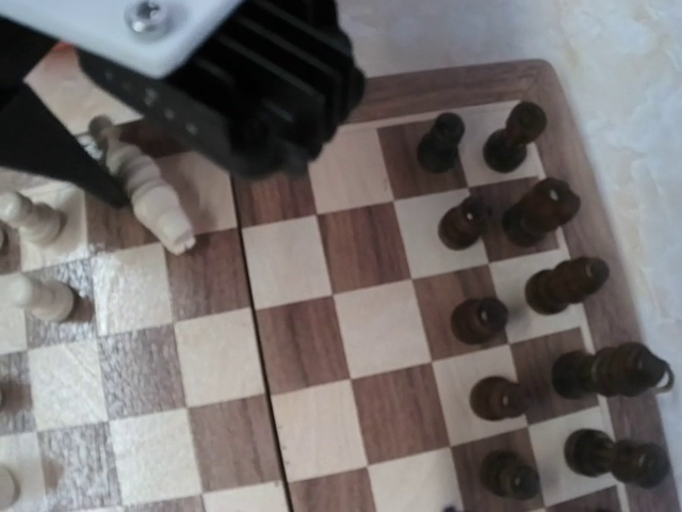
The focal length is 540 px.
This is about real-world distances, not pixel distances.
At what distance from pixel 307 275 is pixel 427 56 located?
127 millimetres

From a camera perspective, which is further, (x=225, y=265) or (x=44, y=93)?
(x=44, y=93)

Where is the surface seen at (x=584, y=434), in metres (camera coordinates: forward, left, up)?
(0.178, -0.088, -0.063)

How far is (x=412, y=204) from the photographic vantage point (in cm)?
20.3

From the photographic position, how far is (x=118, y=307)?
19.2cm

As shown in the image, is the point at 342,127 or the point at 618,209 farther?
the point at 618,209

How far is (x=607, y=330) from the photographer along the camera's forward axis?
0.19 metres

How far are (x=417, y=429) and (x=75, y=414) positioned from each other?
0.12 m

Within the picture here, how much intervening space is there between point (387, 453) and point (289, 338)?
0.05m

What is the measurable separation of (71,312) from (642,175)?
0.838 ft

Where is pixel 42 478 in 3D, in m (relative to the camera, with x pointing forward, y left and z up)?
(0.177, 0.108, -0.081)

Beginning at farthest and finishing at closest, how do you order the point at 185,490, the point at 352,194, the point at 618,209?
the point at 618,209
the point at 352,194
the point at 185,490

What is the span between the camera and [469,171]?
0.21m

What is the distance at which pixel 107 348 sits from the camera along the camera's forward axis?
0.19 m

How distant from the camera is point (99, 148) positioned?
20.0 centimetres

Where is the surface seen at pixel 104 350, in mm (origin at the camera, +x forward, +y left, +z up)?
(188, 84, -34)

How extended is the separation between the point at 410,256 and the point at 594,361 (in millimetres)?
74

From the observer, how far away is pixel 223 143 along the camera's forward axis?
83 mm

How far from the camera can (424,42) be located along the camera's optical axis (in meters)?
0.25

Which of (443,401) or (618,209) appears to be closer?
(443,401)

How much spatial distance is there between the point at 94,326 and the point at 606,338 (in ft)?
0.63

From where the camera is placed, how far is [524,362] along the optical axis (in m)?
0.19

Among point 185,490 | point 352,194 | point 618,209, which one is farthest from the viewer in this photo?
point 618,209
